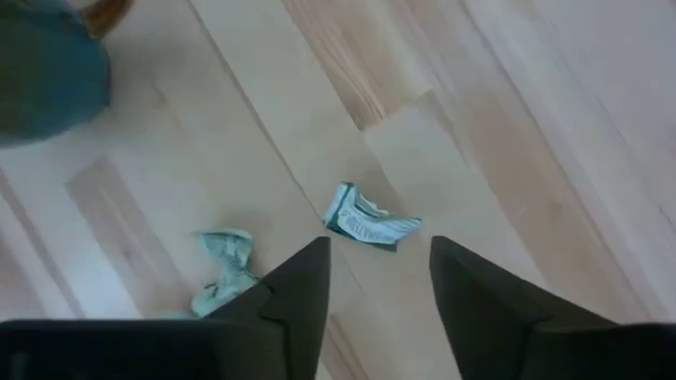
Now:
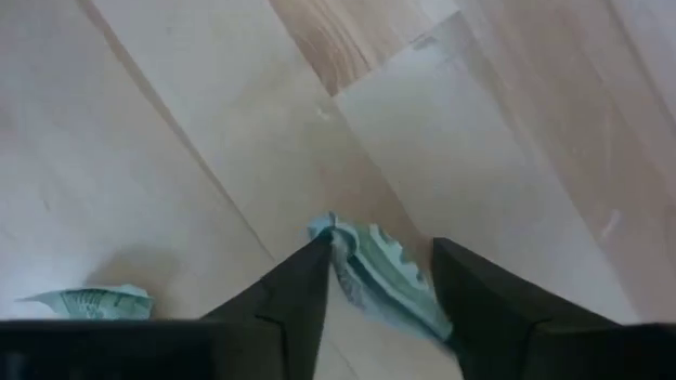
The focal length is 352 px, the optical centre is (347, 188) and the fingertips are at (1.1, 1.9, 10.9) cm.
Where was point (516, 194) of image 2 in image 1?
[463, 192]
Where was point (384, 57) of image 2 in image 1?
[390, 113]
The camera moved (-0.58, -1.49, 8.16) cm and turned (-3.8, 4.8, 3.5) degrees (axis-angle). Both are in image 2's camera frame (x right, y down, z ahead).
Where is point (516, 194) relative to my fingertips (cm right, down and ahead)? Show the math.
In image 1: (463, 192)
Lens distortion: small
With the camera's turn undone = (463, 192) rotated by (3.8, -4.8, -3.5) degrees = (431, 163)
Parallax in x = 431 - 516 = -85 px
Pixels from centre = 431 - 347 = 84 px
Depth = (focal length × move right - pixels from centre × move ahead) / parallax = (352 × (-0.58) - 84 × 8.16) / (-85) = (-204.16 - 685.44) / (-85) = -889.6 / (-85) = 10.5 cm
Right of the camera = (x - centre x) × depth / focal length = (516 - 347) × 10.5 / 352 = 5.0 cm
Down from the camera = (y - centre y) × depth / focal length = (194 - 188) × 10.5 / 352 = 0.2 cm
From the fingertips = (right, down, depth) - fingertips = (5.0, 0.2, 10.5) - (1.1, 1.9, 10.9) = (3.9, -1.7, -0.4) cm
If I closed now, would that point be between the fingertips? maybe
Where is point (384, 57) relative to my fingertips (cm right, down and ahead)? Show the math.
In image 1: (390, 113)
Lens distortion: small
With the camera's turn undone = (390, 113) rotated by (3.8, -4.8, -3.5) degrees = (355, 87)
Parallax in y = 87 - 57 = 30 px
Pixels from centre = 87 - 188 = -101 px
Depth = (focal length × move down - pixels from centre × move ahead) / parallax = (352 × (-1.49) - (-101) × 8.16) / 30 = (-524.48 - (-824.16)) / 30 = 299.68 / 30 = 10.0 cm
Right of the camera = (x - centre x) × depth / focal length = (384 - 347) × 10.0 / 352 = 1.1 cm
Down from the camera = (y - centre y) × depth / focal length = (57 - 188) × 10.0 / 352 = -3.7 cm
From the fingertips = (right, down, depth) - fingertips = (1.1, -3.7, 10.0) - (1.1, 1.9, 10.9) = (0.0, -5.6, -0.9) cm
If I closed now, would that point be between the fingertips? no
